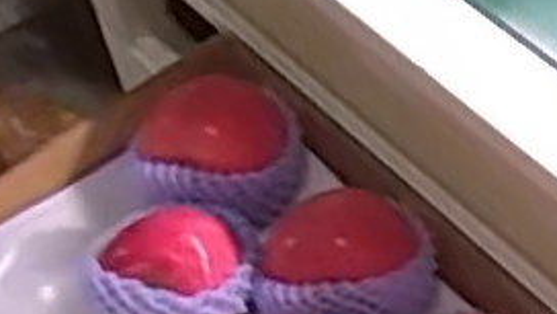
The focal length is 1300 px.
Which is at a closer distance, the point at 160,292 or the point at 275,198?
the point at 160,292

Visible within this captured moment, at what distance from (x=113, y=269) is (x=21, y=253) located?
9.5 cm

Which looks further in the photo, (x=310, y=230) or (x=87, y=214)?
(x=87, y=214)

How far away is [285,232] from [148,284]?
0.278 feet

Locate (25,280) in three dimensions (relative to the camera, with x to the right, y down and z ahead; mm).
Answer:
(-157, 77, 825)

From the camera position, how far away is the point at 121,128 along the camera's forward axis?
0.863 meters

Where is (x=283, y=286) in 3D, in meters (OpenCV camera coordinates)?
(0.003, 0.073, 0.739)

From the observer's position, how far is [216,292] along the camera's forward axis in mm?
741

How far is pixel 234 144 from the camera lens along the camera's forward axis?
0.803 metres

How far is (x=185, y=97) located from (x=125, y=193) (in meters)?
0.080

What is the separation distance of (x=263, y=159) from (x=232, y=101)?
2.18 inches

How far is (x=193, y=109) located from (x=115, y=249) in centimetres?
12.3

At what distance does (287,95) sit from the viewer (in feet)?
2.771

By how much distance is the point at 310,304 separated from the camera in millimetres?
735

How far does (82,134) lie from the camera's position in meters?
0.855

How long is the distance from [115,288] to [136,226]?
0.045m

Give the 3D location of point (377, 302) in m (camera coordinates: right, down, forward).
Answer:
(0.057, 0.083, 0.742)

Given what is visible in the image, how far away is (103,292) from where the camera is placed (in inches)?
29.95

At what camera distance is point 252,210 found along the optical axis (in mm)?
818

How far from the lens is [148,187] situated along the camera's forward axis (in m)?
0.816
